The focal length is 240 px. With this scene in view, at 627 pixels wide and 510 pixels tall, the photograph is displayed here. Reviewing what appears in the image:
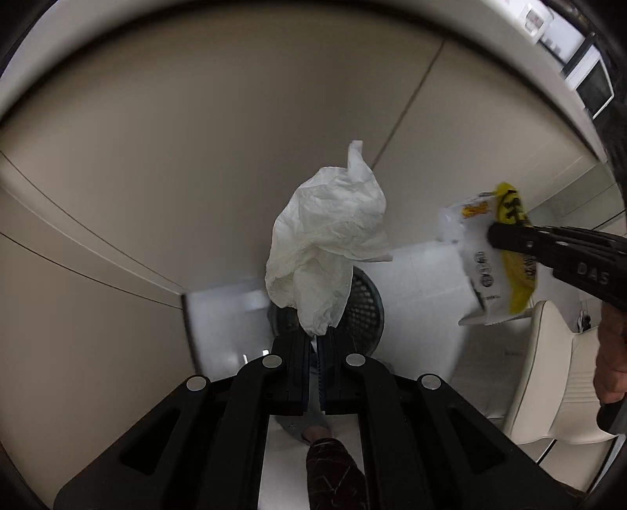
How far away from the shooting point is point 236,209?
0.305 metres

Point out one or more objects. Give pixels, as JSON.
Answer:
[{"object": "cream chair", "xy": [560, 377]}, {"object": "dark mesh wastebasket", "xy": [366, 310]}]

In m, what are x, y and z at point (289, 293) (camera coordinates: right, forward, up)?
(-0.011, 0.124, -0.018)

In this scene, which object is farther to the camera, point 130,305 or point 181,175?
point 130,305

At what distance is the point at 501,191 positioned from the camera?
0.440ft

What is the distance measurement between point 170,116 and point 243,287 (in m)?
0.707

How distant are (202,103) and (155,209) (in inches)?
6.22

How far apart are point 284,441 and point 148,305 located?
2.127 feet

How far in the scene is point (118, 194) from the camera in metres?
0.187

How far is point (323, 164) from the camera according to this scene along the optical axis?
0.257 meters

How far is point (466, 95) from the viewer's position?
6.50 inches

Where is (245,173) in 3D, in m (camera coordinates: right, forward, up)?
(-0.069, 0.237, 0.089)

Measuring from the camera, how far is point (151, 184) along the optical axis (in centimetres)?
19.7

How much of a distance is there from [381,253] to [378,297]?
0.516 m

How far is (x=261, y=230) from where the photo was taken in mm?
391

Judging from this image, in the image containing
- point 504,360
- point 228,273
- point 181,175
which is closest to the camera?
point 181,175

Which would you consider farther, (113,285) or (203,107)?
(113,285)

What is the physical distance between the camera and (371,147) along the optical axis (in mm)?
242
